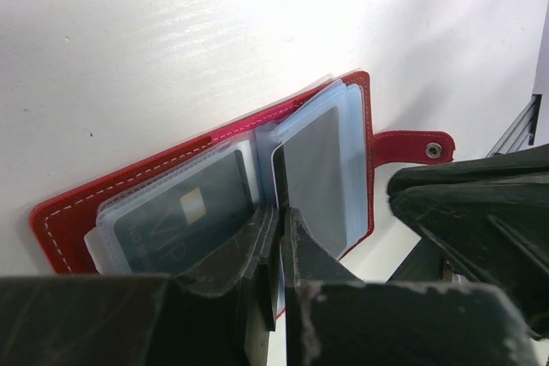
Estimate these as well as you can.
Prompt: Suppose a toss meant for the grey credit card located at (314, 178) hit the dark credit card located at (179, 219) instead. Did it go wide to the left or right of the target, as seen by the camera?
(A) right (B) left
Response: (B)

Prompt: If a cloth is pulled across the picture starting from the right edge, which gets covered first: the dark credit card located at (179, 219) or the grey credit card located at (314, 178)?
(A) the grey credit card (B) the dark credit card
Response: (A)

